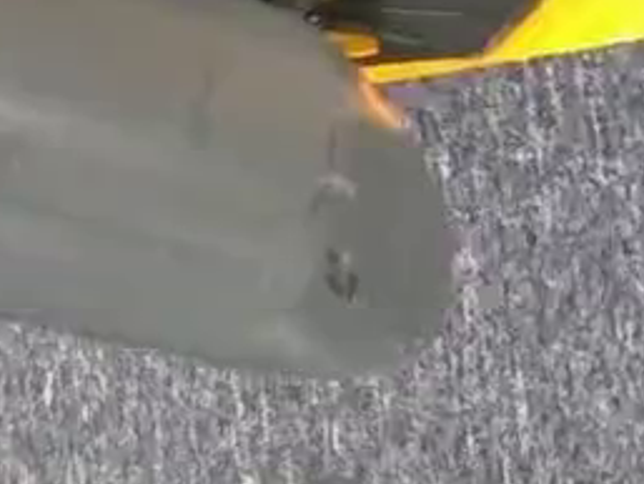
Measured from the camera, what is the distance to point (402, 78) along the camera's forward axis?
646 millimetres

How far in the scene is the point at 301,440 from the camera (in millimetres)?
644

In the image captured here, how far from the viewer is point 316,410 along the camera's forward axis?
0.643 meters

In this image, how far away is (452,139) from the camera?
63.5 centimetres

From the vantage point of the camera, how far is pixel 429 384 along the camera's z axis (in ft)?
2.058

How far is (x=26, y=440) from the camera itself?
692 millimetres

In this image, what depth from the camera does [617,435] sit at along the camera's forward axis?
60.0 cm

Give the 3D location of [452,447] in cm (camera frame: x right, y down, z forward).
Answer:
(6.8, 11.3, 62.1)

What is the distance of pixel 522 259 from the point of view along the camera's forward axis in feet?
2.034

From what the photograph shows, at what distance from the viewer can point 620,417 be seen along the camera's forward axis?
0.601 metres
